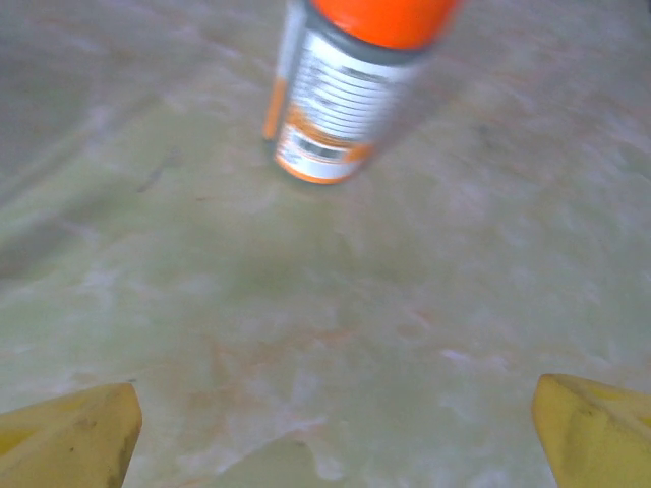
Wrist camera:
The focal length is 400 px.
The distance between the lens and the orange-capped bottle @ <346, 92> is 141 millimeters.
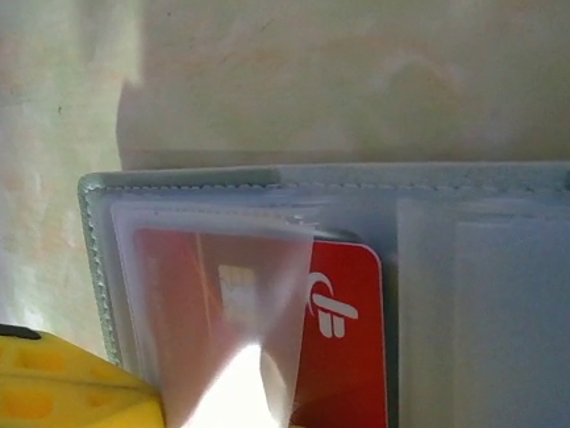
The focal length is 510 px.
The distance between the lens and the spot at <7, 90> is 151 millimeters.
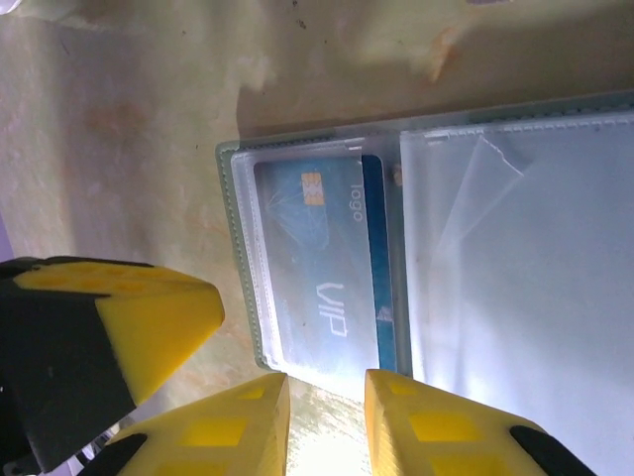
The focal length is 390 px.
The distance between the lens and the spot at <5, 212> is 442 millimeters.
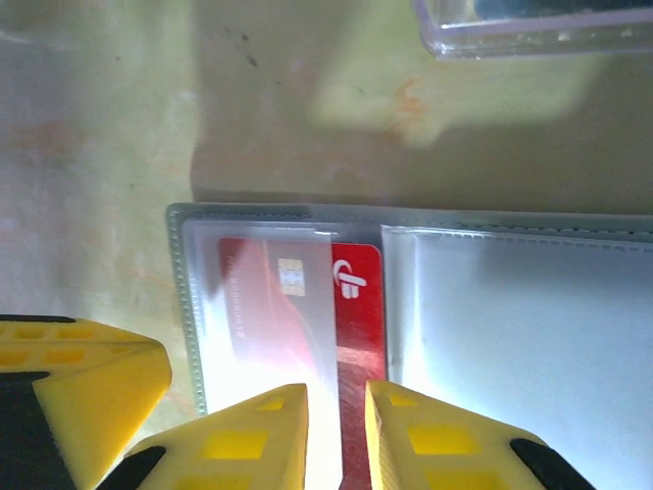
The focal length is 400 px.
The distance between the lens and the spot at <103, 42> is 149 millimeters.
